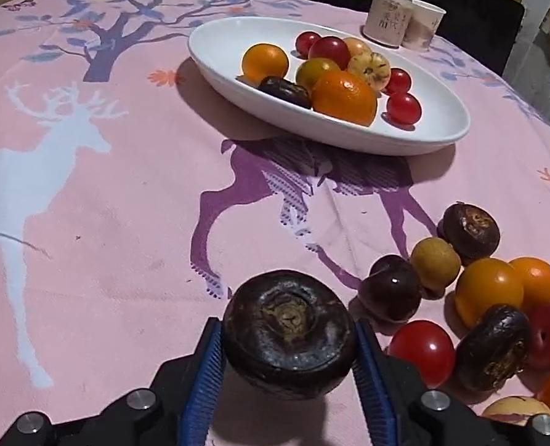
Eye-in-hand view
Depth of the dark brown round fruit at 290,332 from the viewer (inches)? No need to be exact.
Roughly 4 inches

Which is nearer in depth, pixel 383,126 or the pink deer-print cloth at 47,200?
The pink deer-print cloth at 47,200

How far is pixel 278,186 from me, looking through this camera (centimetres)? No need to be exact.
Roughly 22 centimetres

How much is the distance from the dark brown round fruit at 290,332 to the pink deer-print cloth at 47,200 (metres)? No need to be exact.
Roughly 0.15 metres

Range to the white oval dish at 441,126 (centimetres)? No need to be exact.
Roughly 31 centimetres

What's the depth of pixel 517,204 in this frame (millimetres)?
Roughly 273 millimetres

